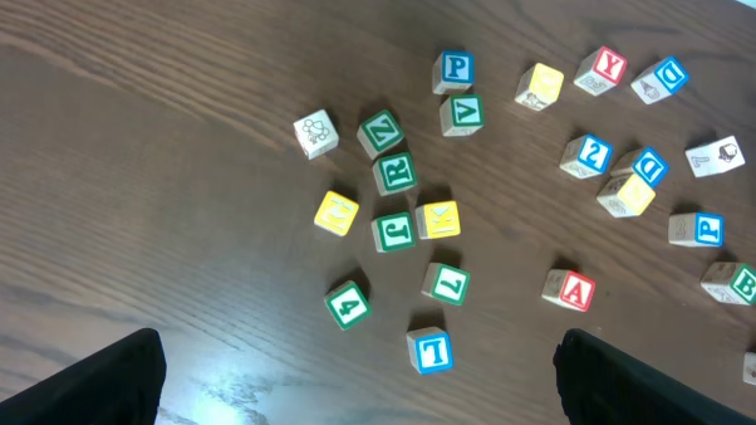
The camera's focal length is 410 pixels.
If you pan a magnifier upward starting at the photo's bottom edge, which of the red-edged block at (568, 292) or the yellow cube at (338, 209) does it pass over first?
Answer:
the red-edged block
To make the red-edged block at (568, 292) bump the yellow cube at (338, 209) by a sideways shove, should the shove go rightward or leftward, as the camera sees it?
Answer:
leftward
Which way should I push the yellow cube at (338, 209) to get it closer to the red-edged block at (568, 292): right or left, from the camera's view?
Answer:
right
Suppose the gripper picks items starting from the bottom of the frame and working up. Which of the red-edged block at (568, 292) or the yellow cube at (338, 209) does it pick second?
Answer:
the yellow cube
